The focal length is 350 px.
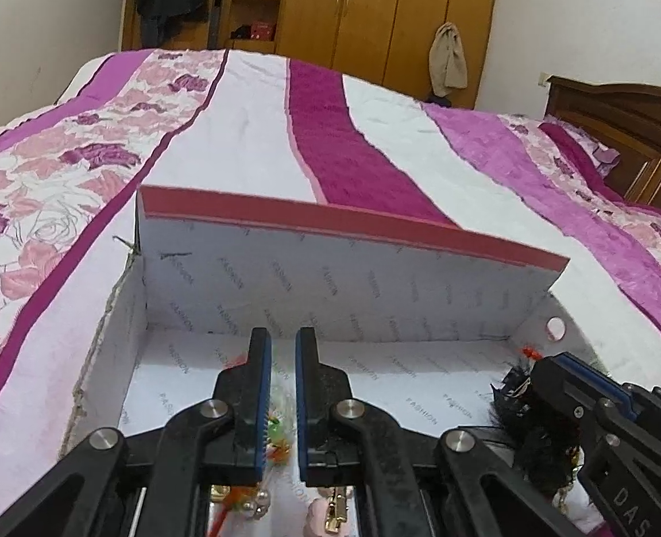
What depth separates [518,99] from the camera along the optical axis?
1.931m

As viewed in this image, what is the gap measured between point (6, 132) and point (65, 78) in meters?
1.877

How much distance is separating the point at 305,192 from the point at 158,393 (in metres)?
0.291

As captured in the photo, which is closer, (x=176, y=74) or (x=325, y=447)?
(x=325, y=447)

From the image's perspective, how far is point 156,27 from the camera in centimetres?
202.0

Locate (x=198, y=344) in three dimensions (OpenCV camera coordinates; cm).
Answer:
(-7.2, 4.3, 18.2)

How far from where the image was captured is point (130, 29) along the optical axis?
2.123 m

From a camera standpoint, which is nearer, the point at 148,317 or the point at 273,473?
the point at 273,473

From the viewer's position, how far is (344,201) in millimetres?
396

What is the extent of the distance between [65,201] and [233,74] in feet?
2.677

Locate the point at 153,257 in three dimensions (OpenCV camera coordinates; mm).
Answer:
(-85, -5, 156)

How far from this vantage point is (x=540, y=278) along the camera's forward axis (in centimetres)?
21.6

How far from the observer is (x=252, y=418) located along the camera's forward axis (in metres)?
0.077

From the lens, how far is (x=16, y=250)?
0.182 m

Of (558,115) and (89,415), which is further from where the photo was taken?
(558,115)

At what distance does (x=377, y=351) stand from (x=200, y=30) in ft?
9.512

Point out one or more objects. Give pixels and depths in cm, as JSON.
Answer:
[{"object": "pink box", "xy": [344, 227], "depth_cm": 16.9}, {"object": "pink clip", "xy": [330, 514], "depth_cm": 11.5}]

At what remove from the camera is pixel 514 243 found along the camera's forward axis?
7.72 inches
